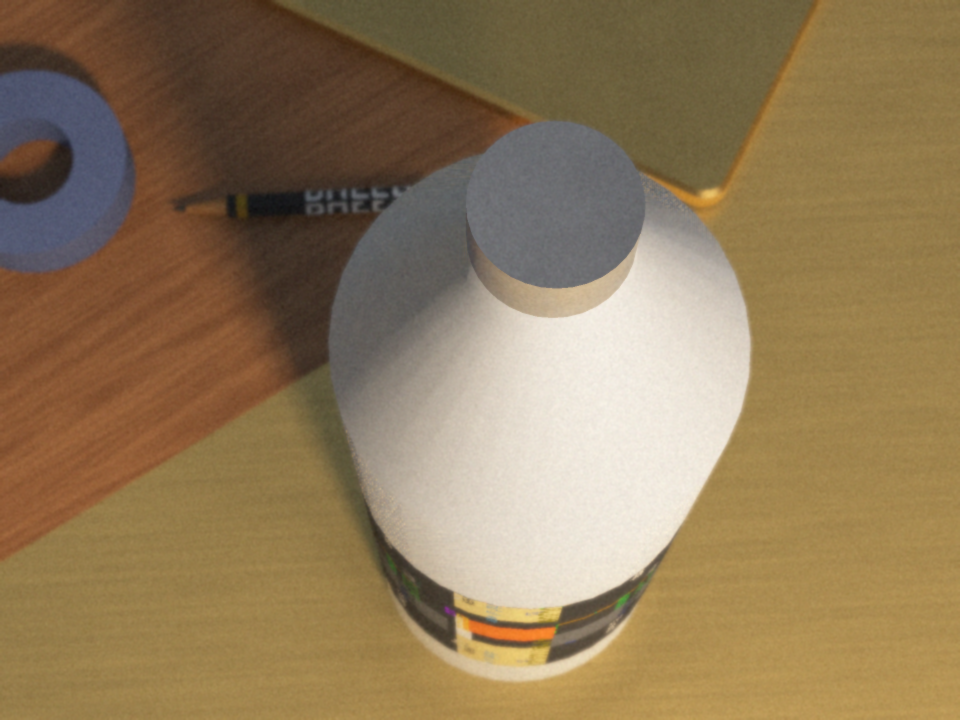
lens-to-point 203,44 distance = 25.7in.
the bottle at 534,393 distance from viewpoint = 13.1in.
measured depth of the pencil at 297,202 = 24.7in.
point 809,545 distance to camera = 23.7in.
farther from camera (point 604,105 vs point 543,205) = Point 604,105.
